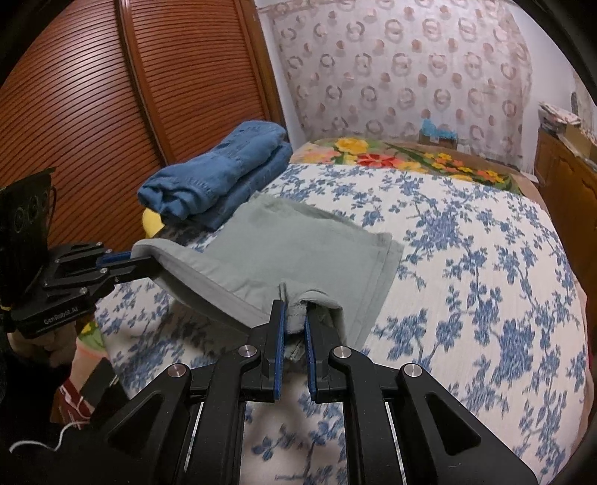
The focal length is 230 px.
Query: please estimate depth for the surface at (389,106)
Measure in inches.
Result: 62.1
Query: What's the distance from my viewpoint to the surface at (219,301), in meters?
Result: 0.138
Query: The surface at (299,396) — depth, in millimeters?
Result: 148
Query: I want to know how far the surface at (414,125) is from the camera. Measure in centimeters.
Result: 157.7
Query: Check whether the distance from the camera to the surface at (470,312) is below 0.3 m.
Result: Yep
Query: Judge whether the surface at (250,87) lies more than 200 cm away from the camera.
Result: Nope
